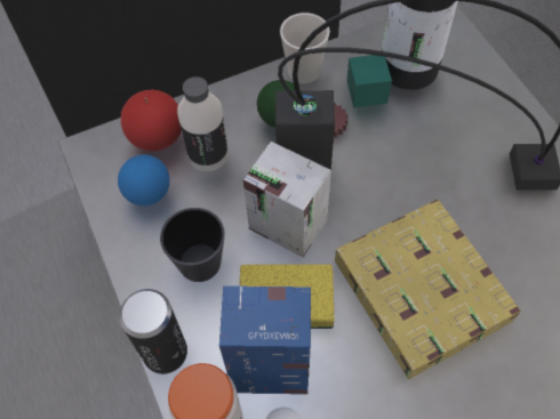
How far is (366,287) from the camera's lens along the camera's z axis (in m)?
0.826

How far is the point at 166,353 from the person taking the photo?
758 mm

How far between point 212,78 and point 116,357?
646 mm

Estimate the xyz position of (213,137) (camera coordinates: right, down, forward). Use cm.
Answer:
(-8.5, -9.2, 89.0)

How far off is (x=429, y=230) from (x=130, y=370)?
0.853 metres

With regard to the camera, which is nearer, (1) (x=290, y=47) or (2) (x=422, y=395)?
(2) (x=422, y=395)

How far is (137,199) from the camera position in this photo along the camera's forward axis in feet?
2.906

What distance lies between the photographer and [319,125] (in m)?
0.808

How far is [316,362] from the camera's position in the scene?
0.820 meters

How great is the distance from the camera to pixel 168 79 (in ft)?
4.964

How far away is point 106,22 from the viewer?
4.299 ft

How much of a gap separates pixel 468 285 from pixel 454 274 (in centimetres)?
2.1

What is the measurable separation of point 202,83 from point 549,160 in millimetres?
463

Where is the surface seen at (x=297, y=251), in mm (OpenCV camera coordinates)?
(22, 53, 880)

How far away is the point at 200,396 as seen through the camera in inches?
26.72
